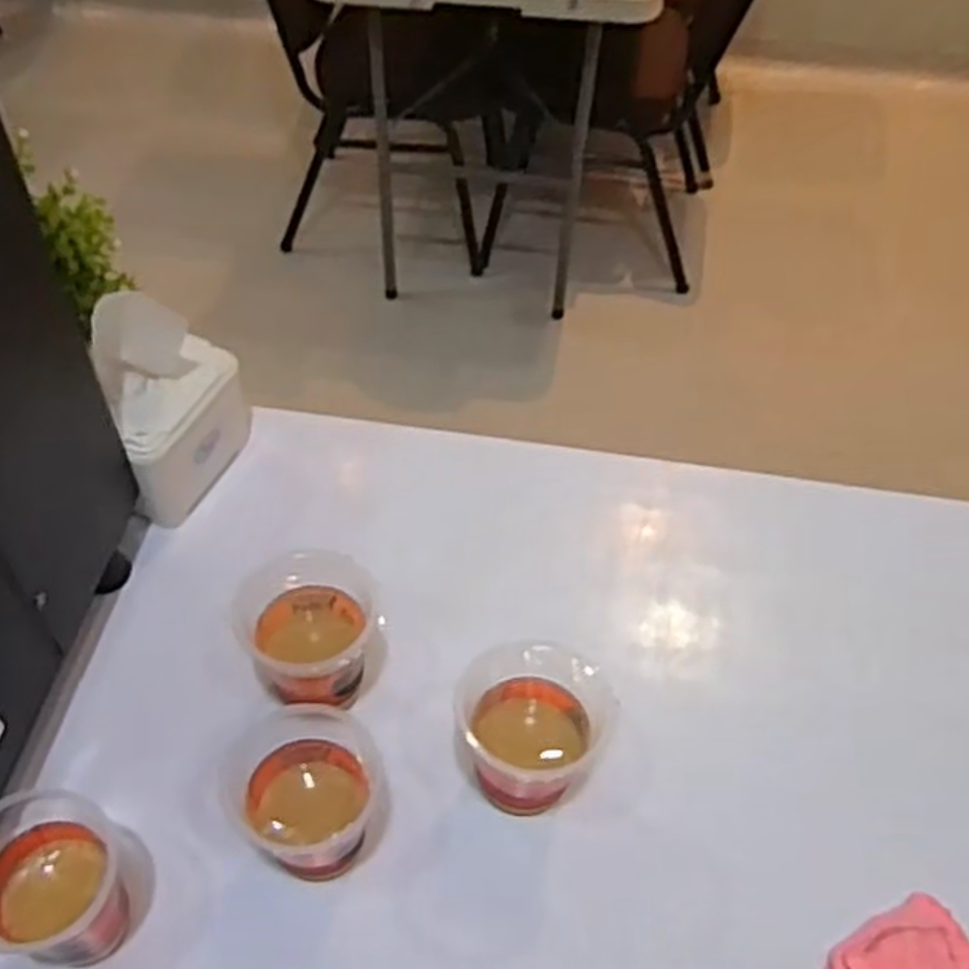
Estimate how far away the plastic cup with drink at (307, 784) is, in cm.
60.6
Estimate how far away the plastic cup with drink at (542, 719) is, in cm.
61.5
